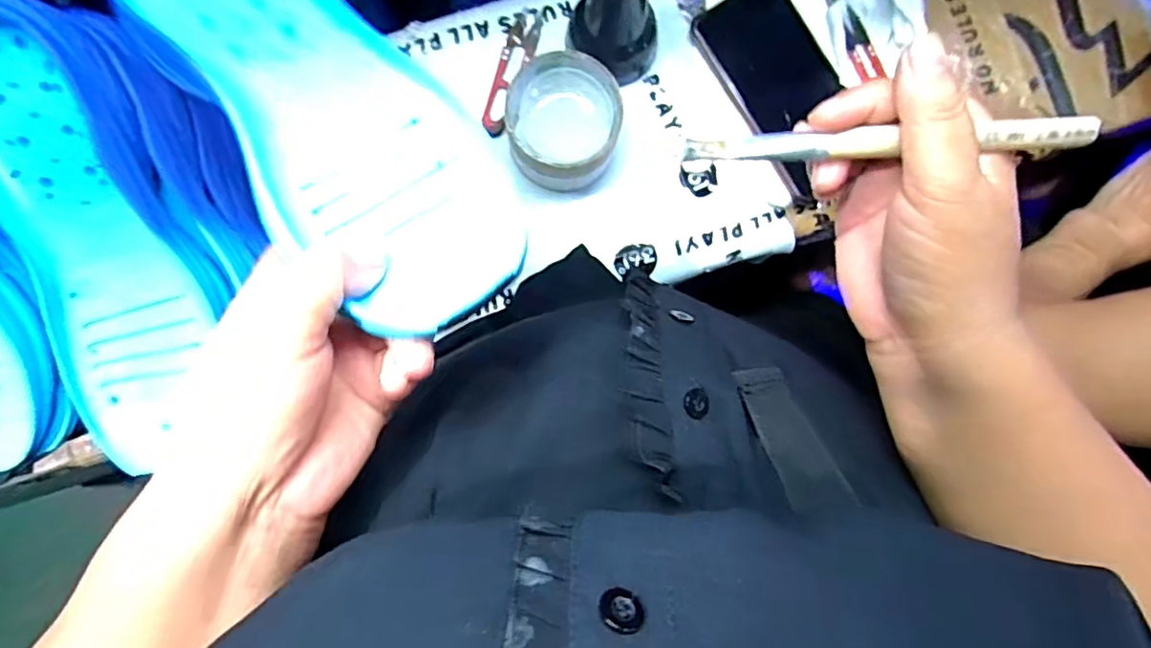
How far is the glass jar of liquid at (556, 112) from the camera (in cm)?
43.0
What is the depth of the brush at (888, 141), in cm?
23.1
